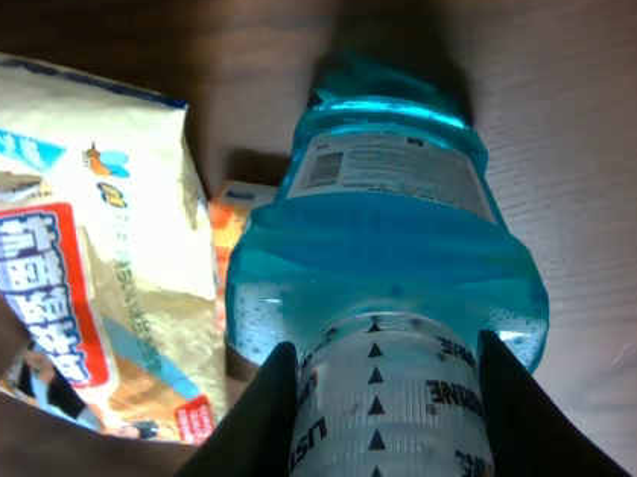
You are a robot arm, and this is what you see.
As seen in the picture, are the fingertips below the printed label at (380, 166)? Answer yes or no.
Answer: Yes.
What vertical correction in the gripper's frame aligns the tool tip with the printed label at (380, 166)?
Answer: Up by 0.9 inches.
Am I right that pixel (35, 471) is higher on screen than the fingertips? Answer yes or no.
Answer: No.
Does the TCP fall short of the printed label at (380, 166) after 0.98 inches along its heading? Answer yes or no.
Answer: Yes.
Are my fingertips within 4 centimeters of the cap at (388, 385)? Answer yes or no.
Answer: Yes.
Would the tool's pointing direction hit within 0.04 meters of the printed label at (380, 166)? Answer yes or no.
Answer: Yes.
